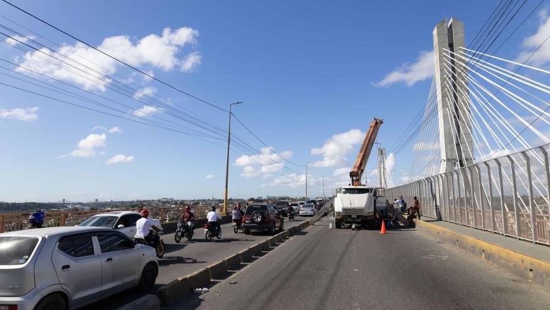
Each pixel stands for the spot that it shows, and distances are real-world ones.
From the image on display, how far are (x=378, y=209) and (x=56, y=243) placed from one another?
21431 mm

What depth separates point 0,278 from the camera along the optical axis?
4617mm

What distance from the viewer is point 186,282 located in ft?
22.2

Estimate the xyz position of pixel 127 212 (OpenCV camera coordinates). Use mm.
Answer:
(-5205, 2024, 12445)

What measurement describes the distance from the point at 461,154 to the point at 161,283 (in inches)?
865

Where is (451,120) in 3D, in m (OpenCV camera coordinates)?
(11.84, -2.29, 23.69)

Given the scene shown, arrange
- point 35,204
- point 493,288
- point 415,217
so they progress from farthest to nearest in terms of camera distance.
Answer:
point 415,217 → point 35,204 → point 493,288

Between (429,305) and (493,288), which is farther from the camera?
(493,288)

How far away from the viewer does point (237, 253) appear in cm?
997

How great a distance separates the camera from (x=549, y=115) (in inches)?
494

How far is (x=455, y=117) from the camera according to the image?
939 inches

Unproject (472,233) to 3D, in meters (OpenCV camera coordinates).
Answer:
(7.74, 3.07, 13.85)

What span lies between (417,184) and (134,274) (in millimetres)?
26136

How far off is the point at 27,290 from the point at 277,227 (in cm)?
1607

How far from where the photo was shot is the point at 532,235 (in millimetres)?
10625

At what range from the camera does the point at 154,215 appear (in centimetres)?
2122

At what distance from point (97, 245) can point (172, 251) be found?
7041mm

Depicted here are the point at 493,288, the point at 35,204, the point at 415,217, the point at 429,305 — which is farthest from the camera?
the point at 415,217

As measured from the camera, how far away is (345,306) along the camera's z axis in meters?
5.77

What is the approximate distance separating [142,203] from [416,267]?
27750 millimetres

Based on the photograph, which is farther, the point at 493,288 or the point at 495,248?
the point at 495,248

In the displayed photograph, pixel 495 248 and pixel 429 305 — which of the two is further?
pixel 495 248

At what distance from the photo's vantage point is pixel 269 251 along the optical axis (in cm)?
1237
